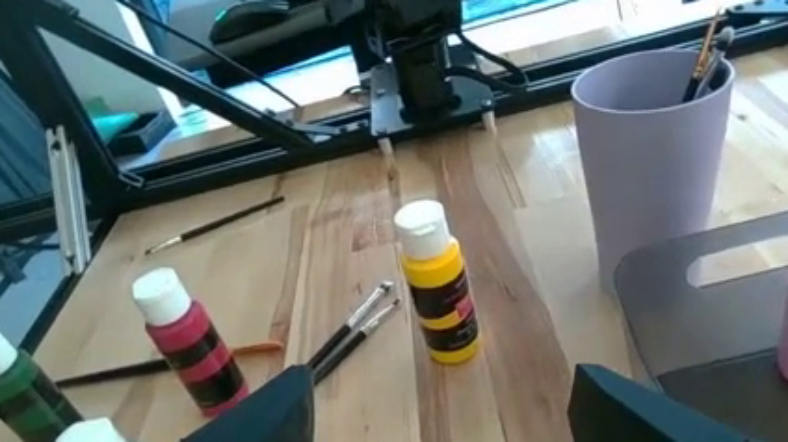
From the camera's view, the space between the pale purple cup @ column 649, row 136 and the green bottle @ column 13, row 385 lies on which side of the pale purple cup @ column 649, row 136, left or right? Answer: Left
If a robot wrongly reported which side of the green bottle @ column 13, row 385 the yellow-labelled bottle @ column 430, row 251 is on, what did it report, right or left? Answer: Left
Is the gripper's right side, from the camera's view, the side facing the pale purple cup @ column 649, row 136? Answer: Yes
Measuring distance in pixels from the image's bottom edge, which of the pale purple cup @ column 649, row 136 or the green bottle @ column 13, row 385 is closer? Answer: The green bottle
